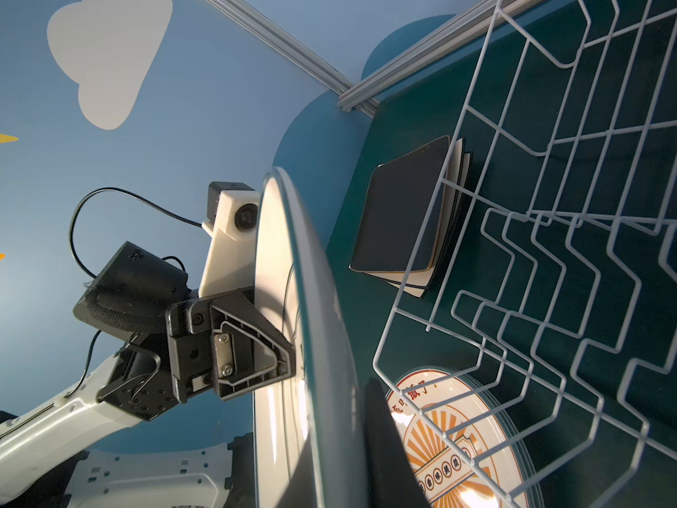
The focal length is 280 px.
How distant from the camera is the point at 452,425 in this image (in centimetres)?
32.0

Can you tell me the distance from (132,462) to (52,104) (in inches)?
24.27

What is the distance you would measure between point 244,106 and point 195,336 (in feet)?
2.073

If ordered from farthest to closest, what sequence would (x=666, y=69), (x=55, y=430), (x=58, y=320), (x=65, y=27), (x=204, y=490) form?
(x=58, y=320), (x=65, y=27), (x=204, y=490), (x=55, y=430), (x=666, y=69)

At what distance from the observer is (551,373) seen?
0.260m

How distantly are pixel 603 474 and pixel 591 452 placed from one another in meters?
0.012

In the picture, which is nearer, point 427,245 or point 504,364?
point 504,364

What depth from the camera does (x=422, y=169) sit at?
0.446 m

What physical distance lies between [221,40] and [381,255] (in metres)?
0.600

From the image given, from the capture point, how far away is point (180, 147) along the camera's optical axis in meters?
0.645

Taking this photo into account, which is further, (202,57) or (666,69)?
(202,57)

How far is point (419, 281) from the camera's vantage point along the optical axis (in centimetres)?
40.0

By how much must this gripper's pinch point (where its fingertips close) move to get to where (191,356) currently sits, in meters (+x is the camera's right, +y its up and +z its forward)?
(-0.103, -0.022, 0.108)

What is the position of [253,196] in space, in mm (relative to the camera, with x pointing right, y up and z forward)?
(-62, 40, 207)

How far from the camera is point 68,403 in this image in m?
0.318

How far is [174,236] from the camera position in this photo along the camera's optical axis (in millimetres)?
673

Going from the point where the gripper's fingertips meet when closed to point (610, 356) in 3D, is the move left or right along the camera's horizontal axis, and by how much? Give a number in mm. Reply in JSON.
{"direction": "right", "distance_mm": 218}

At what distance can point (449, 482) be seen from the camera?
306 millimetres

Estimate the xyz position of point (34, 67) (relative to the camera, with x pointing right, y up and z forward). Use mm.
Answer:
(-575, 330, 529)

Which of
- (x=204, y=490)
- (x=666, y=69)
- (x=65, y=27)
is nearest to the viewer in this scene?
(x=666, y=69)

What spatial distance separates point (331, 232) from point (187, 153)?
1.328 ft

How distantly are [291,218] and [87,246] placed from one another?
737mm

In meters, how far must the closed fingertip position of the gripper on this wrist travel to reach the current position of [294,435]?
0.112

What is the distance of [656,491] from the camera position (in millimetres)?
199

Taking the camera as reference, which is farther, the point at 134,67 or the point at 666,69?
the point at 134,67

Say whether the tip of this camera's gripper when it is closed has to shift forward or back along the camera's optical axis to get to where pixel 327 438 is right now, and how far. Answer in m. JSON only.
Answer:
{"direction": "back", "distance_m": 0.038}

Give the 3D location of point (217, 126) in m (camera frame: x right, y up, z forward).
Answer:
(-0.287, 0.287, 0.667)
